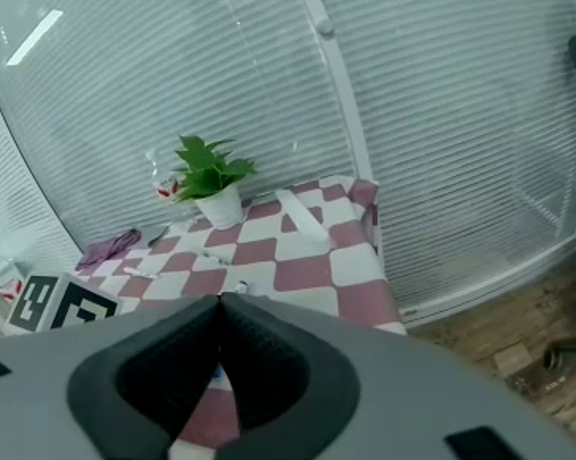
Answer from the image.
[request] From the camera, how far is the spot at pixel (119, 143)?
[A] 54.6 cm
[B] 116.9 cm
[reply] [A]
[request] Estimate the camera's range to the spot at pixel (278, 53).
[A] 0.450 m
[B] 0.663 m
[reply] [A]
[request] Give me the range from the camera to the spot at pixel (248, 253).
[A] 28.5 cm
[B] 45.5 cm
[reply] [B]
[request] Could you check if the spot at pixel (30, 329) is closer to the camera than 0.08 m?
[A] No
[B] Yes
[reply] [A]
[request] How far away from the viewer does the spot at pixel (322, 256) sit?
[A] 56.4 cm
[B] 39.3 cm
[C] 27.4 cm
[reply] [B]
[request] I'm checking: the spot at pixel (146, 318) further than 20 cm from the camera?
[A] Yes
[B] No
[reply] [B]
